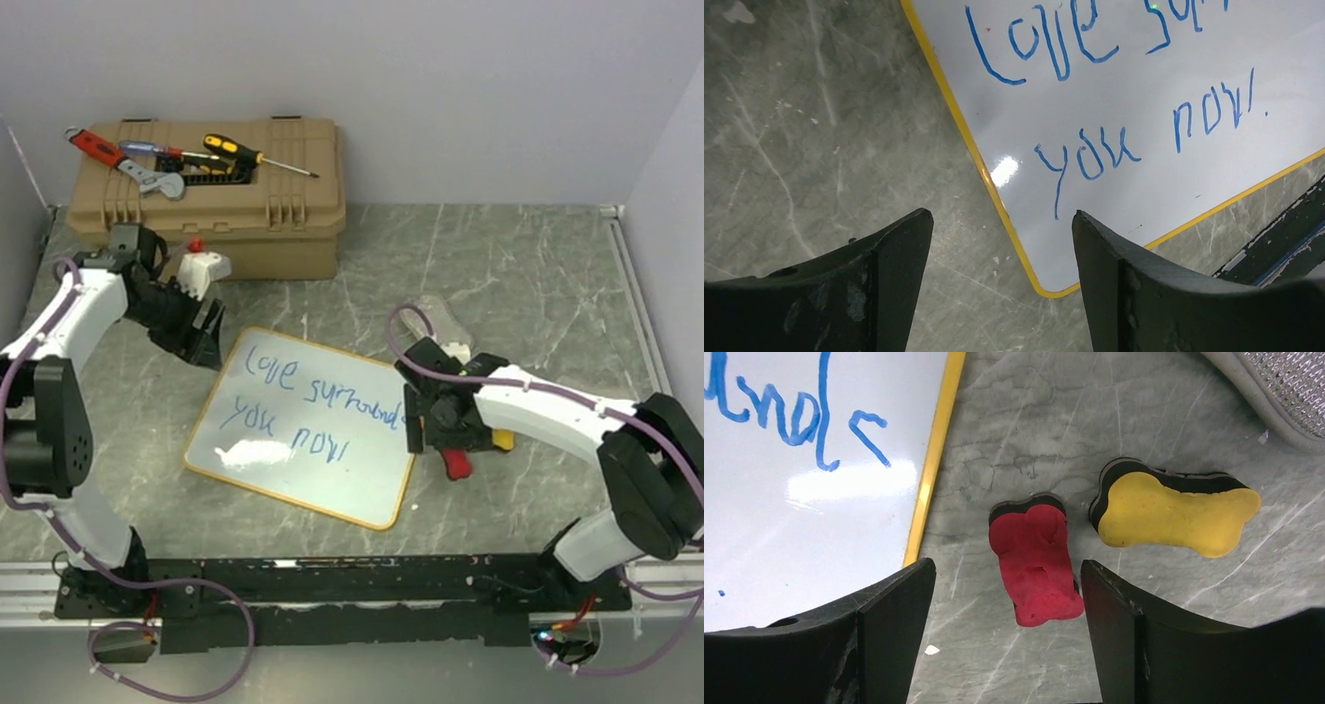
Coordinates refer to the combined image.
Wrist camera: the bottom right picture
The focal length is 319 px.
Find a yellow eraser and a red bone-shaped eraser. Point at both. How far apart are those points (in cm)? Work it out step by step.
Yellow eraser: at (1176, 513), depth ≈ 14.3 cm
Red bone-shaped eraser: at (1037, 558), depth ≈ 14.5 cm
Difference in the image plane ≈ 6.6 cm
Depth difference = 14.5 − 14.3 = 0.2 cm
Distance = √(difference in the image plane² + depth difference²) = √(6.6² + 0.2²) = 6.6 cm
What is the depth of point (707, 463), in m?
0.132
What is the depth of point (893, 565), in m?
0.165
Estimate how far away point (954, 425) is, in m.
0.134
